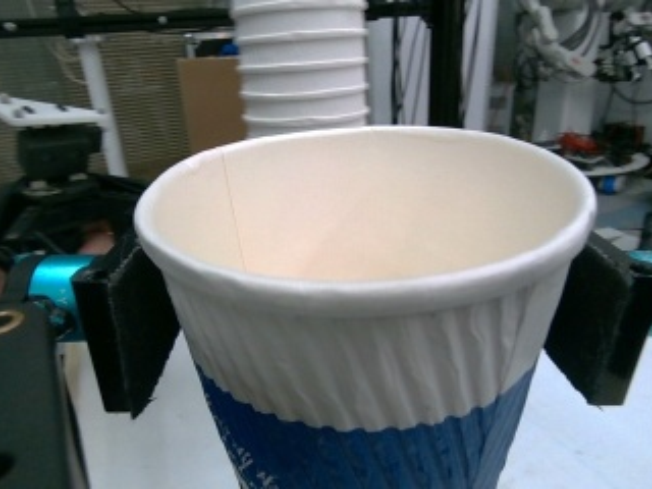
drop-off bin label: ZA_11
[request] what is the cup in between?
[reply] two black gripper fingers
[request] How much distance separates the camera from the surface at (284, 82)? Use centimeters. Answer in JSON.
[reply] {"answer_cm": 24.1}
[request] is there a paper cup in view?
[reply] yes, there's a paper cup right at the front.
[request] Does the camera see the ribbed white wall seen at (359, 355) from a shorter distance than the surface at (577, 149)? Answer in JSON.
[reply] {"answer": true}
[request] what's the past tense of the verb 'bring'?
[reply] the past tense of 'bring' is 'brought'.
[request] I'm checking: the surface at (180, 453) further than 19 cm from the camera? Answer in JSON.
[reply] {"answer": true}
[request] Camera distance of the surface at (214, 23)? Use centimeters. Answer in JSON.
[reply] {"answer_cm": 117.1}
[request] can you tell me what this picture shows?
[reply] a white and blue ribbed paper cup is held between two black gripper fingers in a cluttered workspace with robot equipment in the background.
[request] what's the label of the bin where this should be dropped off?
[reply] ZA_11
